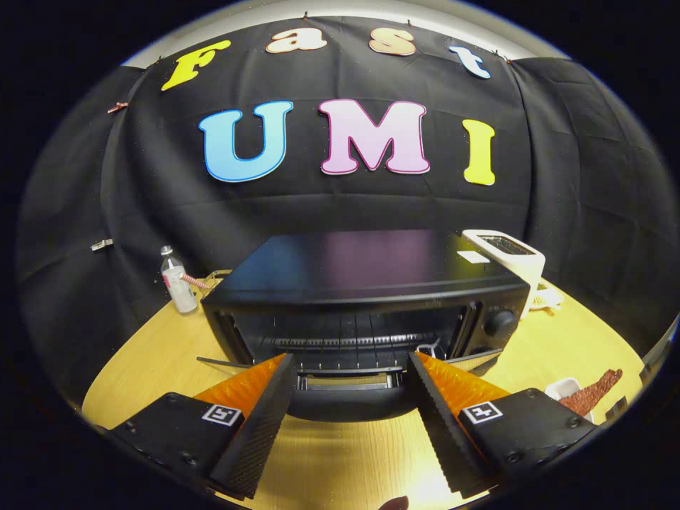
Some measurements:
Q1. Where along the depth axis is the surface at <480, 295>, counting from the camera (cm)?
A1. It's 18.0 centimetres away.

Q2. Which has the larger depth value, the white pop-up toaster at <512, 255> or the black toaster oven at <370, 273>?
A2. the white pop-up toaster

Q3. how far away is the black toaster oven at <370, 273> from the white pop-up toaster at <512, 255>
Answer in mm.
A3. Best guess: 291 millimetres.

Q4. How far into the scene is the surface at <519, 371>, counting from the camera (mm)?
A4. The depth is 234 millimetres.

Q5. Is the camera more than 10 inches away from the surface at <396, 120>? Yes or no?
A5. yes

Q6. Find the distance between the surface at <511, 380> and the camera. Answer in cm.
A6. It's roughly 22.3 centimetres from the lens.

